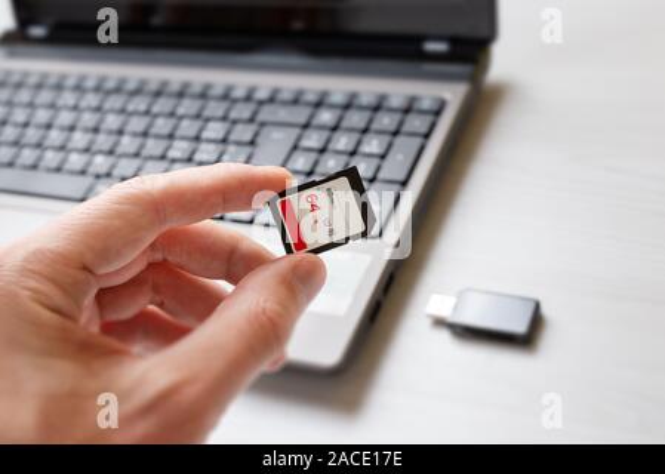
how wide would u say the sd memory card is
(Unit: centimeters) Format: JSON -> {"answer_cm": 2.4}
Looking at this photo, what's the depth of the sd memory card in centimeters? Format: JSON -> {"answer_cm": 43.6}
